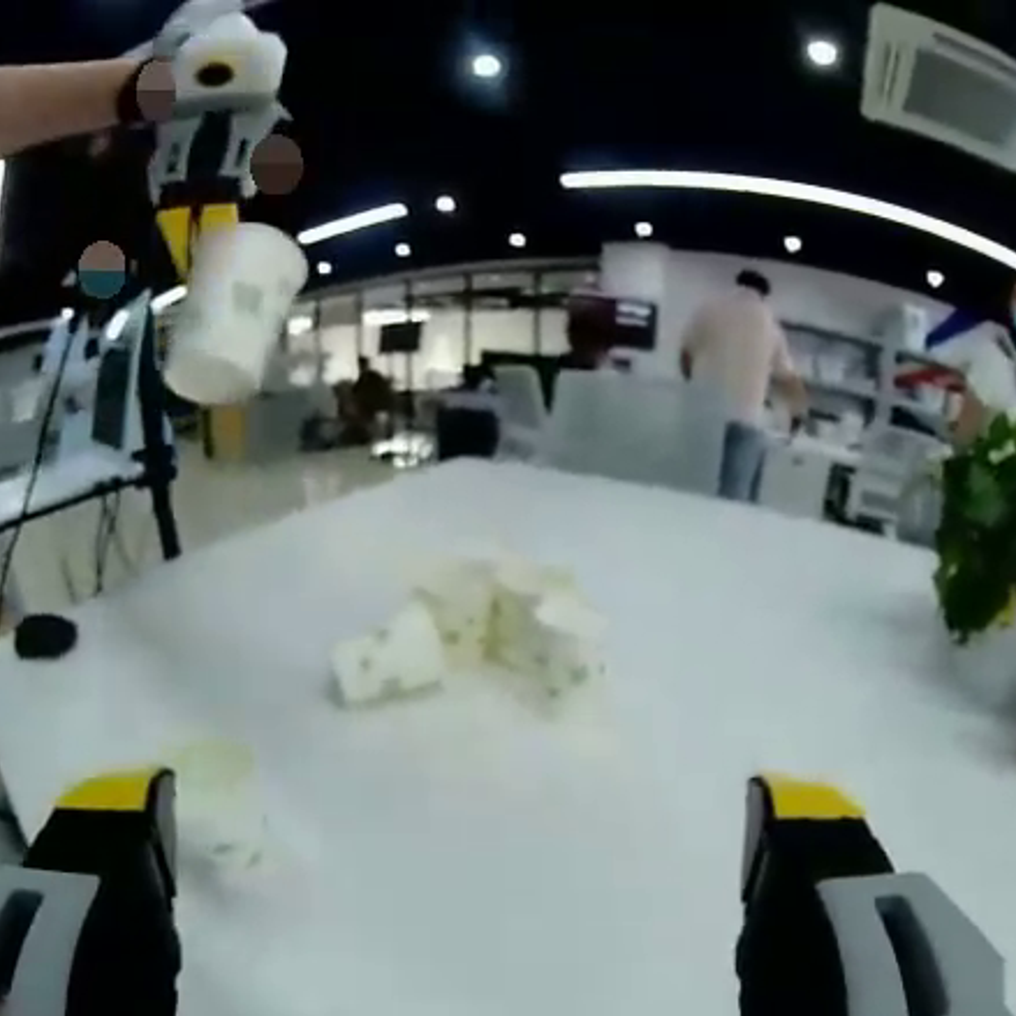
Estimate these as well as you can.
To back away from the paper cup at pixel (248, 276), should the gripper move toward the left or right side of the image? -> Right.
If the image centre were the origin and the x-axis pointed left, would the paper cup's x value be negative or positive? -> Positive.
